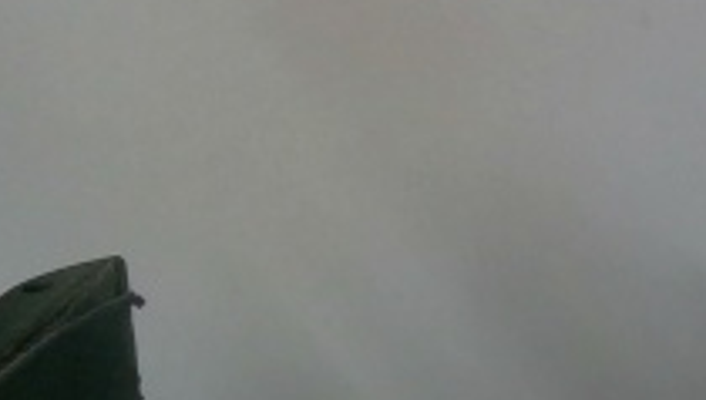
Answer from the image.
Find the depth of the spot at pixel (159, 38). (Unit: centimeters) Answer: Its depth is about 22.3 cm.
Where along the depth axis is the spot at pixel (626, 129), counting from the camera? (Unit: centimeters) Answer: I'd say 18.0 cm.
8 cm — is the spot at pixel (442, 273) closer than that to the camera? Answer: No
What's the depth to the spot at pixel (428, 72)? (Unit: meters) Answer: I'd estimate 0.201 m.
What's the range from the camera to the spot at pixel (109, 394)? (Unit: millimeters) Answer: I'd estimate 82 mm.
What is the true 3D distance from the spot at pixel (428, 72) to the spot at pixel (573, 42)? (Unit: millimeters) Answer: About 41 mm apart.
